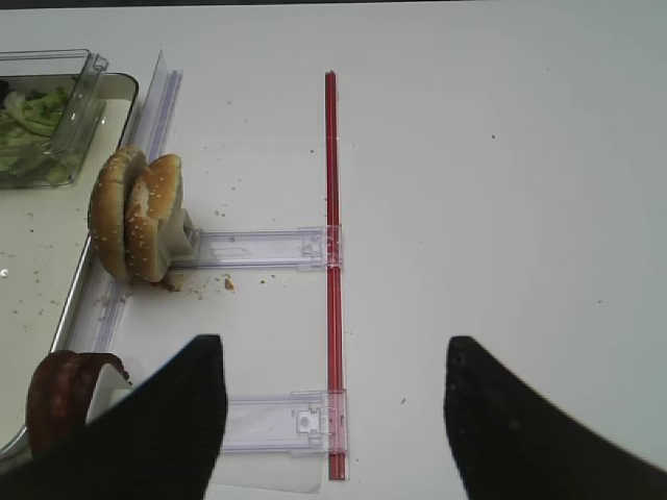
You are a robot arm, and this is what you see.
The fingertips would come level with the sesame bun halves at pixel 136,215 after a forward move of 21 cm.
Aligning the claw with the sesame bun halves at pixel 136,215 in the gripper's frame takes 13 cm left and 4 cm down.
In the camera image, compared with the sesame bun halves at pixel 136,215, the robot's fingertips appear lower.
